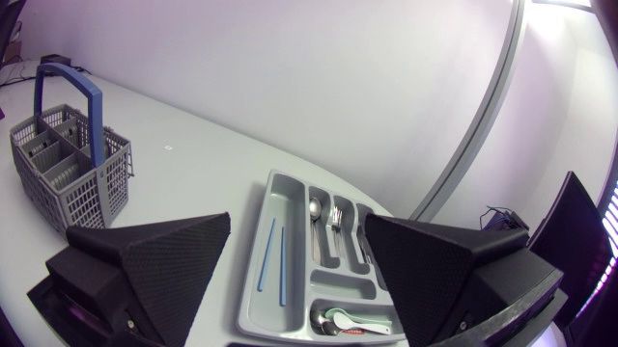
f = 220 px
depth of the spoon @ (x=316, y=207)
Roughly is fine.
Its depth is about 50 centimetres.

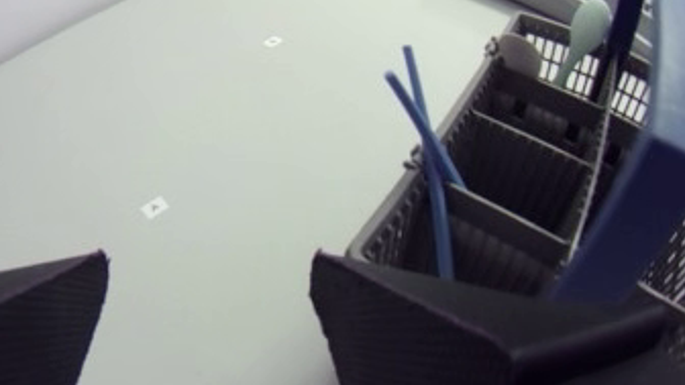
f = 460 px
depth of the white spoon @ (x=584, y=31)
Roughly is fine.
Its depth is about 25 centimetres.

